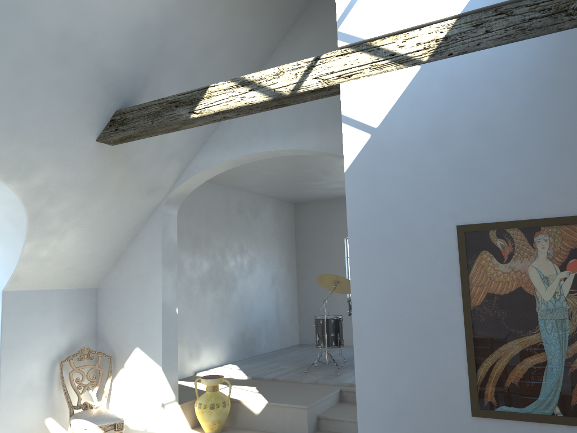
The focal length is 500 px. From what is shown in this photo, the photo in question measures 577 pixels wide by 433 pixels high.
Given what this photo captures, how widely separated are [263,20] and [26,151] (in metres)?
2.41

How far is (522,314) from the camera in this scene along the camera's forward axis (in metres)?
2.66

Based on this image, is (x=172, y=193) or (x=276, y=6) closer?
(x=276, y=6)

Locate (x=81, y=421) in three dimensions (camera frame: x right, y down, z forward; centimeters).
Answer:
(-207, 206, 502)

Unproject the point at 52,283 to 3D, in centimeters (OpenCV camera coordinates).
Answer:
(-256, 73, 543)

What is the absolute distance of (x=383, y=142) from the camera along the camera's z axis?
312cm

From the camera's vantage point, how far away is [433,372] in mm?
2848

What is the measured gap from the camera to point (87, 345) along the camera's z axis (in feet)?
19.1

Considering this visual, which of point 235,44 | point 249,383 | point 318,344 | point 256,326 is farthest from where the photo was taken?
point 256,326

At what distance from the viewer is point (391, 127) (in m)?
3.11

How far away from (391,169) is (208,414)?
12.2ft

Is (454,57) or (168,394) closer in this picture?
(454,57)

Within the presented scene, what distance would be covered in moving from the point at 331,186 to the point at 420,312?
6.11 metres

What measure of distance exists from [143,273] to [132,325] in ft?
1.99

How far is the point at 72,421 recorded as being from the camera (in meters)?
5.12

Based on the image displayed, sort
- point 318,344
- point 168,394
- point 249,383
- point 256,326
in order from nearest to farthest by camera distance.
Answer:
point 168,394 < point 249,383 < point 318,344 < point 256,326

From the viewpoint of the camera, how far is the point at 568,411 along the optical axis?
8.25 ft

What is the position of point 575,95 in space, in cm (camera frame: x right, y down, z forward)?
(151, -64, 264)

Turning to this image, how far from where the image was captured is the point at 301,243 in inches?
416

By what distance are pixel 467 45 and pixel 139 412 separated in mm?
4905

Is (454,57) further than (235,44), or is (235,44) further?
(235,44)

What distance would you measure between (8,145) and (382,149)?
2.89 m

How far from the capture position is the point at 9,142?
3892 mm
